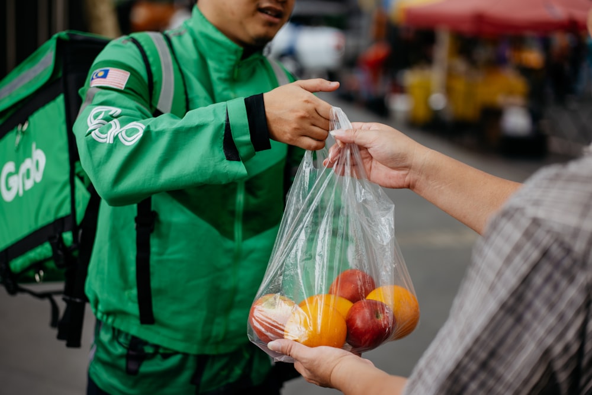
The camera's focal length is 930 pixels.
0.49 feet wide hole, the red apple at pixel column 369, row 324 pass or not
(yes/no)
yes
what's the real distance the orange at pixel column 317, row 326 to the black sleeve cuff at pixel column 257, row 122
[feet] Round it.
around 1 foot
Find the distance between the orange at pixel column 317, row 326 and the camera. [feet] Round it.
around 4 feet
